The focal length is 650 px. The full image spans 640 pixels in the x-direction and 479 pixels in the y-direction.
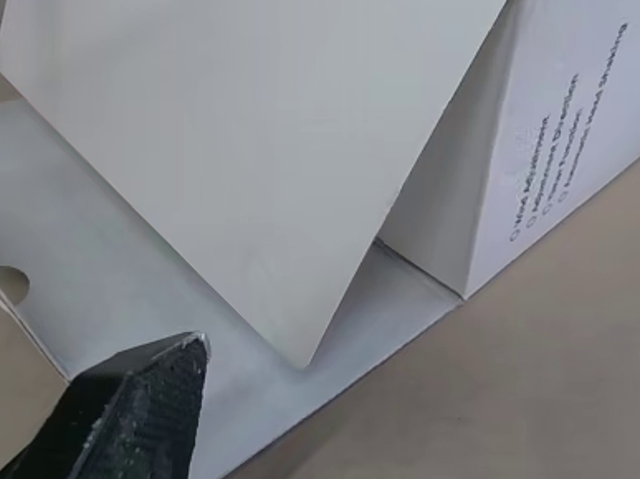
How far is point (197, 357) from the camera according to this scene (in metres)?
0.099

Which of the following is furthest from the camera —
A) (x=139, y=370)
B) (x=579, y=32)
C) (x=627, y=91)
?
(x=627, y=91)

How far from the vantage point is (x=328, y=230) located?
13.2 centimetres

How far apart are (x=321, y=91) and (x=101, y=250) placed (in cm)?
7.8

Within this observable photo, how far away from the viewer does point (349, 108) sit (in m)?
0.124

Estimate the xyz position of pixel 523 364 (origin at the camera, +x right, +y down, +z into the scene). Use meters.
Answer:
(0.046, 0.029, 0.142)

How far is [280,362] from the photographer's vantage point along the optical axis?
0.483ft

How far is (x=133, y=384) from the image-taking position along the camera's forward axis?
77 mm

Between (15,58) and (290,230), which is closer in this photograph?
(290,230)

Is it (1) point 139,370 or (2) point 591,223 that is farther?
(2) point 591,223

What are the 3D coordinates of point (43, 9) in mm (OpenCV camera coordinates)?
(-77, -64, 191)

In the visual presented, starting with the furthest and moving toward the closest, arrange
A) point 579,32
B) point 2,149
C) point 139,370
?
1. point 2,149
2. point 579,32
3. point 139,370

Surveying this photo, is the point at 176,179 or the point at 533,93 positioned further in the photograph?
the point at 176,179

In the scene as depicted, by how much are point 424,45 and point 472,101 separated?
0.016m

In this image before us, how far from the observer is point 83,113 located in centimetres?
18.8

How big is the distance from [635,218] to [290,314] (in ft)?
0.327

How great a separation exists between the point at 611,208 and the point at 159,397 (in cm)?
13.8

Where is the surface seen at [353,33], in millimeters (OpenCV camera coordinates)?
(6, -38, 122)

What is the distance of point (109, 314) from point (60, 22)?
0.085 meters

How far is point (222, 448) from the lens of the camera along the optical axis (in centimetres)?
13.4

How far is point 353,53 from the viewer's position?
0.123 m

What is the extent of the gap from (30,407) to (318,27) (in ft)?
0.331

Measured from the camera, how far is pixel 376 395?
140mm
